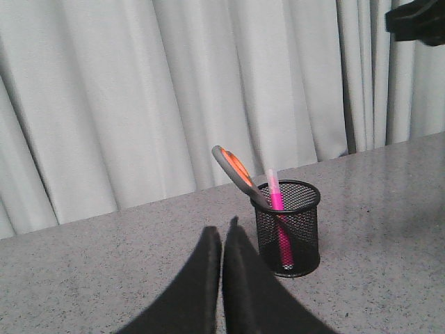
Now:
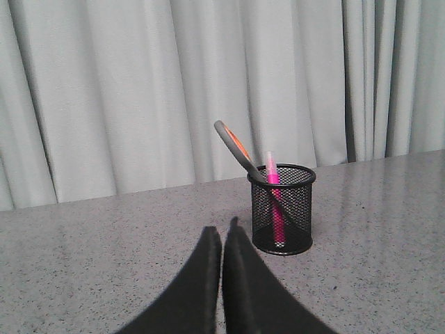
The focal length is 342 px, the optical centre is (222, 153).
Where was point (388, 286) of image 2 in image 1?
[399, 309]
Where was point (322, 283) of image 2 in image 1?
[333, 310]
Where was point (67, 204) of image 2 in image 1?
[68, 225]
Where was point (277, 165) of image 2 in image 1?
[280, 182]
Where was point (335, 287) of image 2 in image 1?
[347, 314]
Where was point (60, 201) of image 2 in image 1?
[61, 222]
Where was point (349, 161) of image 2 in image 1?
[349, 152]
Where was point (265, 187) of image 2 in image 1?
[269, 213]
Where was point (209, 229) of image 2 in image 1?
on the gripper
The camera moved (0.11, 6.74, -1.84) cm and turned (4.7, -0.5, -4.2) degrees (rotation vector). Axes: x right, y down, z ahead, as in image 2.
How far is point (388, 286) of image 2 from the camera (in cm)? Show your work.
In image 1: (399, 309)
Lens distortion: small
Without the rotation = (399, 309) rotated by (-4.7, 0.5, 4.2) degrees = (397, 359)
Disparity in y = 359 - 286 = 73 px
Pixels from centre = 359 - 153 = 206 px
Depth = (focal length · move down - pixels from centre · move ahead) / disparity = (342 · 6.74 - 206 · (-1.84)) / 73 = (2305.08 - (-379.04)) / 73 = 2684.12 / 73 = 36.8 cm
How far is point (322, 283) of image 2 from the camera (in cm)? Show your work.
In image 1: (333, 310)
Lens distortion: small
Without the rotation = (333, 310) rotated by (-4.7, 0.5, 4.2) degrees = (328, 354)
Disparity in y = 354 - 283 = 71 px
Pixels from centre = 354 - 153 = 201 px
Depth = (focal length · move down - pixels from centre · move ahead) / disparity = (342 · 6.74 - 201 · (-1.84)) / 71 = (2305.08 - (-369.84)) / 71 = 2674.92 / 71 = 37.7 cm
